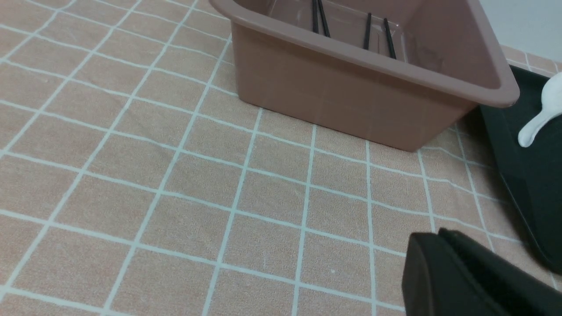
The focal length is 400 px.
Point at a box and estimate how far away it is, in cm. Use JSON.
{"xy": [351, 87], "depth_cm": 28.4}
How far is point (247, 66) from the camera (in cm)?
28.8
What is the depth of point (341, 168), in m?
0.305
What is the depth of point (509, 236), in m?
0.305
